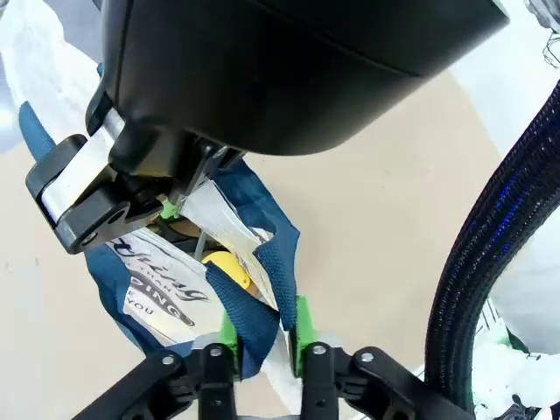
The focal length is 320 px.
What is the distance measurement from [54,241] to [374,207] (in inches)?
18.39

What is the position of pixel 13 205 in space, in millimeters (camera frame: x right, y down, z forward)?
(-383, -17, 357)

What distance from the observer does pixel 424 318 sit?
449 millimetres

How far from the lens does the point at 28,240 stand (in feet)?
1.164

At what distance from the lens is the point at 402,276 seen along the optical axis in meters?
0.454

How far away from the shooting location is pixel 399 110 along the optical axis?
51.3cm

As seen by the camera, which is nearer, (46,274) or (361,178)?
(46,274)

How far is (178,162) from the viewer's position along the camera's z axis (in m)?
0.090

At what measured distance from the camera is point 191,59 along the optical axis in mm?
43

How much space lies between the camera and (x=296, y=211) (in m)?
0.434

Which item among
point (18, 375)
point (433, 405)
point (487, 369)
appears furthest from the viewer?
point (487, 369)

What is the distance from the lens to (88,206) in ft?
0.246

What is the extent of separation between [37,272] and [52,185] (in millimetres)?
395

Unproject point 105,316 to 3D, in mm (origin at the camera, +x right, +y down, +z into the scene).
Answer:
(-218, 130, 361)

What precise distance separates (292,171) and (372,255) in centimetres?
16.9

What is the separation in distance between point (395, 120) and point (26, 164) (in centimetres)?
60.4

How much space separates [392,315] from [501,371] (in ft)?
0.976

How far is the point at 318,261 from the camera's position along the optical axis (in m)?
0.428

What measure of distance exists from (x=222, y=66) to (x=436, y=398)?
0.096 metres

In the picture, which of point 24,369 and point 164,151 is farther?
point 24,369

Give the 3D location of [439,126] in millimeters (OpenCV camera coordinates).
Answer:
(320, -173, 536)

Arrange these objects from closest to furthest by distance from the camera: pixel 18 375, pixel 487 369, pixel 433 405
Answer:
pixel 433 405 < pixel 18 375 < pixel 487 369

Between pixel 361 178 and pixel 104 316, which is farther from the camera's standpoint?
pixel 361 178
